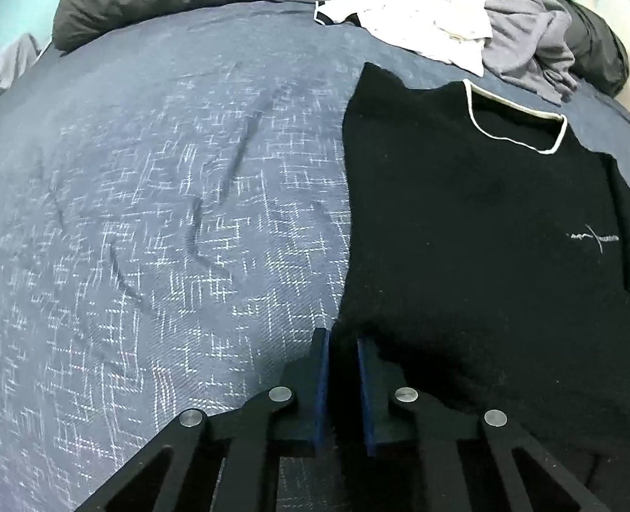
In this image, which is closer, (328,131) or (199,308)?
(199,308)

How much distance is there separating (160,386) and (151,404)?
10 millimetres

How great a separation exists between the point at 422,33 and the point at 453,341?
1.592 ft

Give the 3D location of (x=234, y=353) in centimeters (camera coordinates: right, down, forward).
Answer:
(-3.6, 4.2, 11.9)

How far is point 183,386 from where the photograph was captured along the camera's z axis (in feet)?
0.359

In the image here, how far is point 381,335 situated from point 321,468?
63mm

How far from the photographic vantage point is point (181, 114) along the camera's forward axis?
20.8 centimetres

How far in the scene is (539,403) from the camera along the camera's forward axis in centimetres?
10.1

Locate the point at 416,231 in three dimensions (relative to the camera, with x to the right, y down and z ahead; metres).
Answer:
(0.054, -0.013, 0.149)

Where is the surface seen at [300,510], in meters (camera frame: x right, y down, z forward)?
(-0.009, 0.103, 0.086)

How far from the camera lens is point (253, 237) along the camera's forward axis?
14.9cm

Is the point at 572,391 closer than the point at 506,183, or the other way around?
the point at 572,391

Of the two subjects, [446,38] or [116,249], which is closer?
[116,249]

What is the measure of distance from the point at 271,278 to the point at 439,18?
0.522 metres

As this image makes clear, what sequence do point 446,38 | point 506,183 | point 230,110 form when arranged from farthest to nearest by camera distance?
1. point 446,38
2. point 230,110
3. point 506,183

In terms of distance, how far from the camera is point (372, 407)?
0.242 ft

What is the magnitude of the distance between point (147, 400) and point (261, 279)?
0.080m

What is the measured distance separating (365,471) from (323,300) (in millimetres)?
80

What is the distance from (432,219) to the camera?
0.155 meters

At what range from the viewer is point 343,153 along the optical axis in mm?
190

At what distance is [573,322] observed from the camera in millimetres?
124

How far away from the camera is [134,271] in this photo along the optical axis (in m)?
0.134

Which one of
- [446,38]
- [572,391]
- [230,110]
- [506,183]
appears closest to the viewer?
[572,391]
